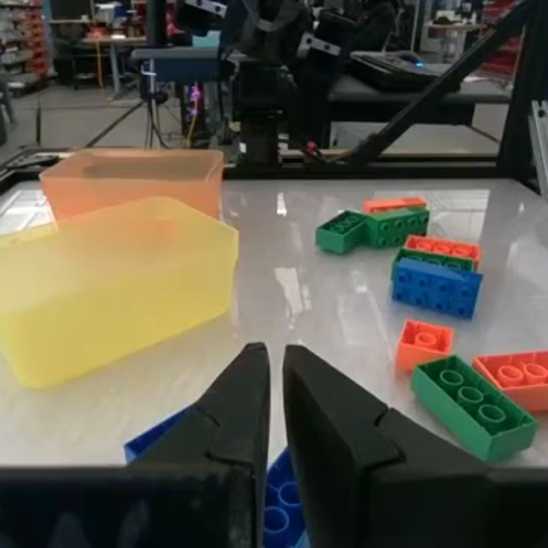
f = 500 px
Operator: If a printed copy of the photo were rotated by 180 degrees twice, where would the green block located at (x=490, y=423) be, left or right?
a) left
b) right
Robot: b
Operator: Would turning the camera right reduce the error in centring the green block located at (x=490, y=423)?
a) yes
b) no
Robot: a
